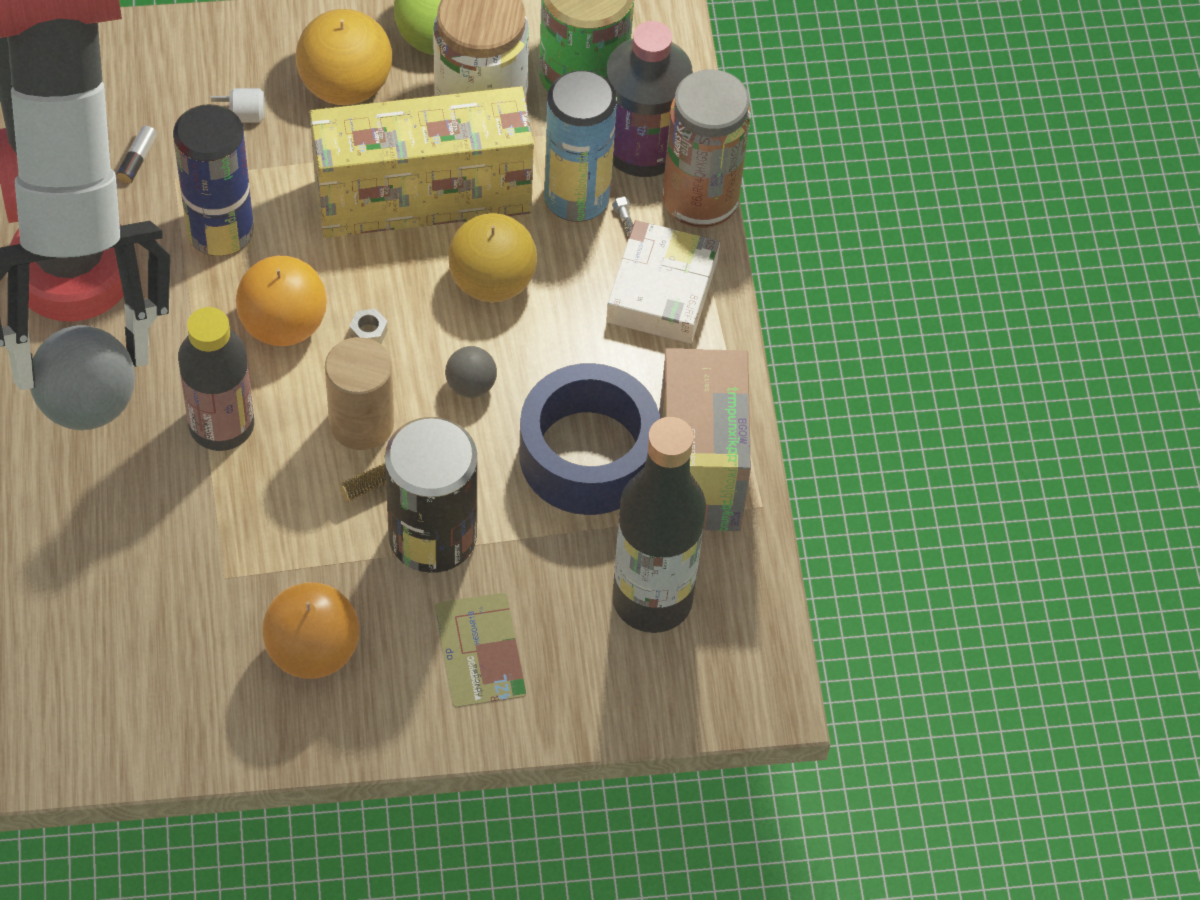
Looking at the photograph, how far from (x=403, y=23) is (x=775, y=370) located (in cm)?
85.7

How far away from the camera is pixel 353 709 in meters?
2.13

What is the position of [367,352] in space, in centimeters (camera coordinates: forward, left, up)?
(219.1, 17.2, 7.2)

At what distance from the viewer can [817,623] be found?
298.7 cm

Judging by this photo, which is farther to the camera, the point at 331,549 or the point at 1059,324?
the point at 1059,324

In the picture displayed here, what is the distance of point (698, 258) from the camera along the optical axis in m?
2.31

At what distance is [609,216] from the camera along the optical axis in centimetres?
236.4

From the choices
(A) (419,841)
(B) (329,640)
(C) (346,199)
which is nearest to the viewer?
(B) (329,640)

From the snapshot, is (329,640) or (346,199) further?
(346,199)

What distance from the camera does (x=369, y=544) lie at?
2202mm

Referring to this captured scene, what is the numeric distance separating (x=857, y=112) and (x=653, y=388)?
1118 mm

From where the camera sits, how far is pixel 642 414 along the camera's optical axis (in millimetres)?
2213

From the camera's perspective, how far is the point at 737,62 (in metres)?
3.35

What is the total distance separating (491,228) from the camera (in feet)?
7.43

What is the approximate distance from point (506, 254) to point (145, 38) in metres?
0.40

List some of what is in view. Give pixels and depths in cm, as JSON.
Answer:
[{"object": "box", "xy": [662, 281], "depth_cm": 230.0}, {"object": "bottle", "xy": [659, 533], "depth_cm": 205.1}]

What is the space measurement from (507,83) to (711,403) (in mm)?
342

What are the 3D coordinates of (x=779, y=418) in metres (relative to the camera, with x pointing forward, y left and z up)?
(3.110, -0.189, 0.033)
